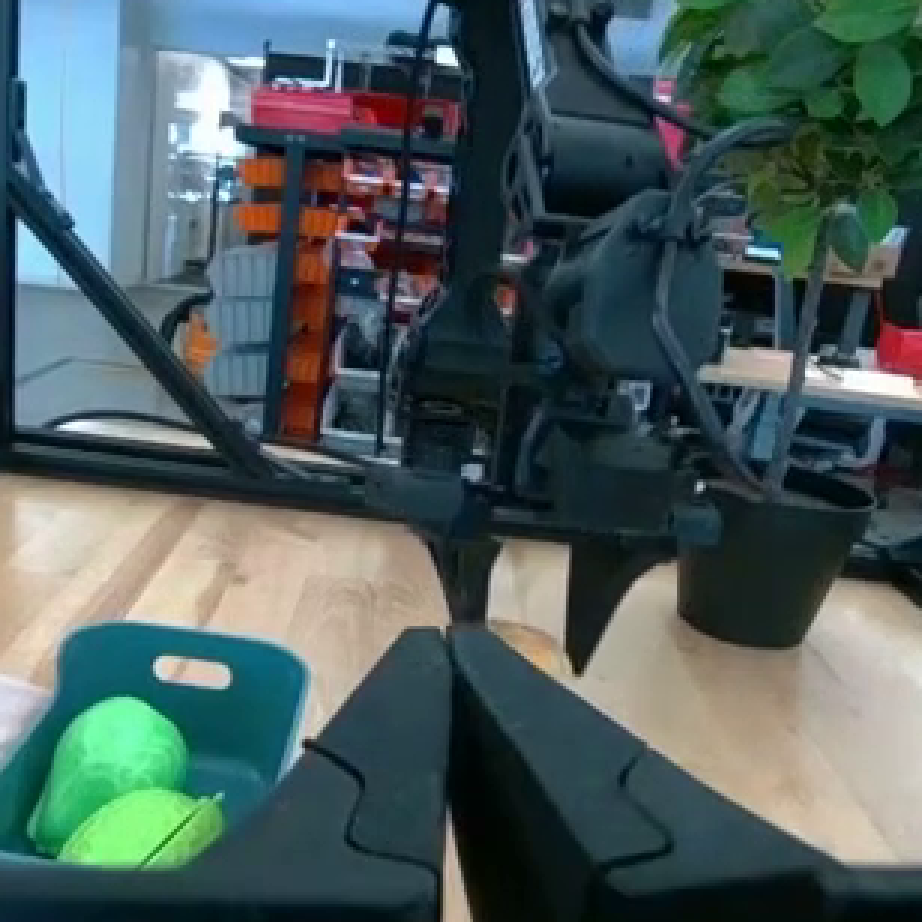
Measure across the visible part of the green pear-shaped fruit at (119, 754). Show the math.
Real span ≈ 5.3 cm
Endpoints: (39, 798), (174, 726)
Span in the image = √((174 − 39)² + (798 − 726)²) = 153 px
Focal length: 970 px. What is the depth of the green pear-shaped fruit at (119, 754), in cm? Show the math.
Depth = focal length × real span ÷ span in the image = 970 × 5.3 ÷ 153 = 33.6 cm
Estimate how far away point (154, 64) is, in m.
4.530
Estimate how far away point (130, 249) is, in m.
4.690
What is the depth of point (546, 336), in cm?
47.0
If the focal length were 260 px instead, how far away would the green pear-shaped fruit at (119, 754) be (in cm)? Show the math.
Depth = focal length × real span ÷ span in the image = 260 × 5.3 ÷ 153 = 9.0 cm
